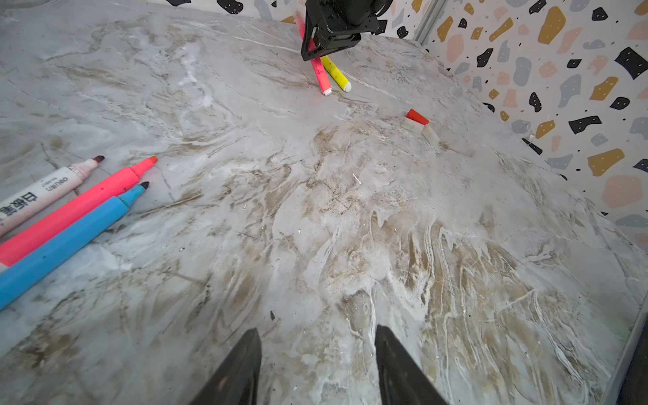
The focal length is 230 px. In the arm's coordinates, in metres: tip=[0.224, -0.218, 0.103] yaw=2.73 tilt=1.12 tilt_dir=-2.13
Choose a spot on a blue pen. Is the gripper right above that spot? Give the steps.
Blue pen: pixel (59, 241)
Going straight down, the gripper lands at: (280, 366)
Error right in the picture ≈ -0.159 m
Error up in the picture ≈ 0.065 m
Picture right, in the arm's axes = (cos(yaw), sin(yaw)) = (cos(2.73), sin(2.73)) = (-0.916, 0.400)
Picture up, in the arm's axes = (-sin(yaw), cos(yaw)) = (-0.400, -0.916)
Move = error right × picture right + error up × picture up = -0.159 × (-0.916, 0.400) + 0.065 × (-0.400, -0.916) = (0.120, -0.123) m
New position = tip + move = (0.224, -0.218) + (0.120, -0.123) = (0.344, -0.341) m
Distance to move = √(0.120² + (-0.123)²) = 0.172 m
Lined up (within 0.02 m)? 0.172 ≥ 0.02, so no
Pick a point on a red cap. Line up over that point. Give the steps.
Red cap: pixel (417, 116)
Going straight down, the gripper lands at: (280, 366)
Error right in the picture ≈ 0.206 m
Error up in the picture ≈ 0.351 m
Picture right, in the arm's axes = (cos(yaw), sin(yaw)) = (cos(2.73), sin(2.73)) = (-0.916, 0.400)
Picture up, in the arm's axes = (-sin(yaw), cos(yaw)) = (-0.400, -0.916)
Move = error right × picture right + error up × picture up = 0.206 × (-0.916, 0.400) + 0.351 × (-0.400, -0.916) = (-0.329, -0.239) m
New position = tip + move = (0.224, -0.218) + (-0.329, -0.239) = (-0.105, -0.457) m
Distance to move = √((-0.329)² + (-0.239)²) = 0.407 m
Lined up already (within 0.02 m)? 0.407 ≥ 0.02, so no
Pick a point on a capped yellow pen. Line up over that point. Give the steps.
Capped yellow pen: pixel (336, 73)
Going straight down, the gripper lands at: (280, 366)
Error right in the picture ≈ 0.056 m
Error up in the picture ≈ 0.406 m
Picture right, in the arm's axes = (cos(yaw), sin(yaw)) = (cos(2.73), sin(2.73)) = (-0.916, 0.400)
Picture up, in the arm's axes = (-sin(yaw), cos(yaw)) = (-0.400, -0.916)
Move = error right × picture right + error up × picture up = 0.056 × (-0.916, 0.400) + 0.406 × (-0.400, -0.916) = (-0.214, -0.349) m
New position = tip + move = (0.224, -0.218) + (-0.214, -0.349) = (0.010, -0.567) m
Distance to move = √((-0.214)² + (-0.349)²) = 0.409 m
Lined up already (within 0.02 m)? 0.409 ≥ 0.02, so no
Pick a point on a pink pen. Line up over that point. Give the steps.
Pink pen: pixel (80, 207)
Going straight down, the gripper lands at: (280, 366)
Error right in the picture ≈ -0.161 m
Error up in the picture ≈ 0.091 m
Picture right, in the arm's axes = (cos(yaw), sin(yaw)) = (cos(2.73), sin(2.73)) = (-0.916, 0.400)
Picture up, in the arm's axes = (-sin(yaw), cos(yaw)) = (-0.400, -0.916)
Move = error right × picture right + error up × picture up = -0.161 × (-0.916, 0.400) + 0.091 × (-0.400, -0.916) = (0.111, -0.148) m
New position = tip + move = (0.224, -0.218) + (0.111, -0.148) = (0.335, -0.366) m
Distance to move = √(0.111² + (-0.148)²) = 0.185 m
Lined up already (within 0.02 m)? 0.185 ≥ 0.02, so no
